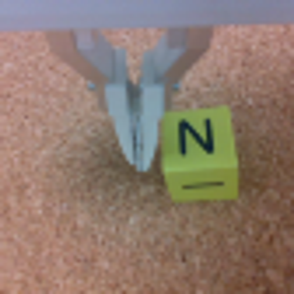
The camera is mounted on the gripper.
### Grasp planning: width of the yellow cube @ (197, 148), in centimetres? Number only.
3.4

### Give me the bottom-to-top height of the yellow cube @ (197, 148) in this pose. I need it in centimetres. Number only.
3.4

